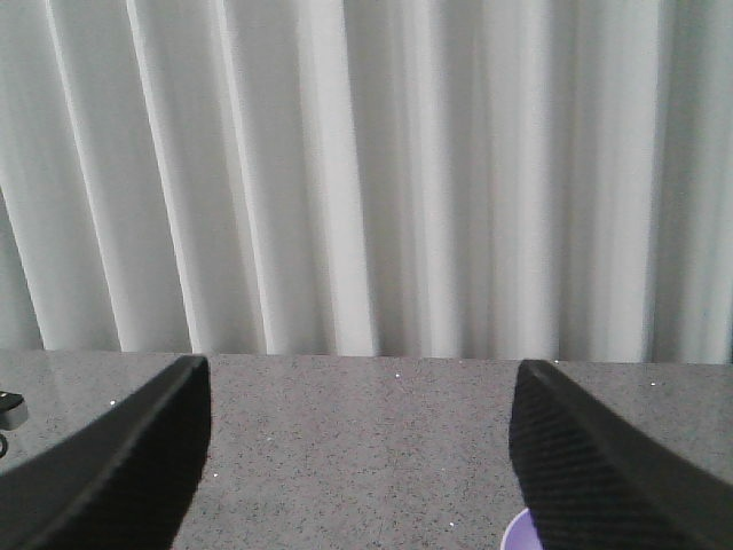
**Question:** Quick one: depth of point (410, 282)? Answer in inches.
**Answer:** It's roughly 32.3 inches from the lens.

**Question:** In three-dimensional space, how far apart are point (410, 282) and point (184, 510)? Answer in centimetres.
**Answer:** Straight line: 72.0 centimetres.

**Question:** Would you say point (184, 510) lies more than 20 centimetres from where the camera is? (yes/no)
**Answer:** No

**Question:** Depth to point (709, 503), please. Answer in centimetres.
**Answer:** 7.0 centimetres, roughly.

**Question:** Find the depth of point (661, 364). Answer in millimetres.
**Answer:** 754 millimetres or so.

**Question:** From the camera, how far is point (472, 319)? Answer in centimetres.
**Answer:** I'd say 81.5 centimetres.

